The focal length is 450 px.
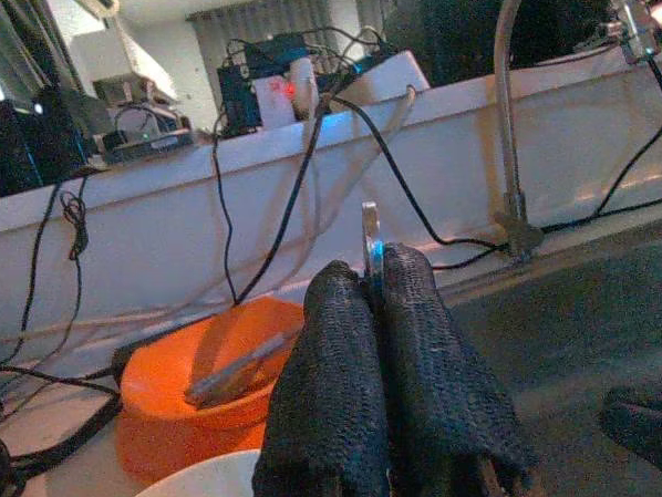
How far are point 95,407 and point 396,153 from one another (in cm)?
44.2

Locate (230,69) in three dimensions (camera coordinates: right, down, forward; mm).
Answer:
(-122, -218, 543)

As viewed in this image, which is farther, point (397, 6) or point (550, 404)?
point (397, 6)

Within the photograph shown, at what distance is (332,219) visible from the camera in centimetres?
56.1

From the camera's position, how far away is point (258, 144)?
504mm

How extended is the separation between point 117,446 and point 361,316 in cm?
39.1

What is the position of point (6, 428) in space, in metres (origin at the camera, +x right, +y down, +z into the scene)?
(-0.340, 0.188, 0.461)

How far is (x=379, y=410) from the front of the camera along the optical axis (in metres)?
0.060

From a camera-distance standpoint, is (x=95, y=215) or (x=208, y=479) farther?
(x=95, y=215)

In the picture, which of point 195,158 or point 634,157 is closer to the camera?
point 195,158

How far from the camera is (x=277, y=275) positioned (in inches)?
22.16

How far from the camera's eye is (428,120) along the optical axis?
54.5cm

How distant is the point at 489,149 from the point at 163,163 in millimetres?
403

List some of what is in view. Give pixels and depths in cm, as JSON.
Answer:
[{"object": "thin metal utensil", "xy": [370, 240], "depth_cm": 9.3}]

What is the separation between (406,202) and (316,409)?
0.532 m

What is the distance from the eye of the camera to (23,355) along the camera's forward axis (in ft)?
1.679

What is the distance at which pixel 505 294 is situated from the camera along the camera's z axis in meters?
0.532

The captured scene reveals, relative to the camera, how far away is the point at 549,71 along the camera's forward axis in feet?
1.767
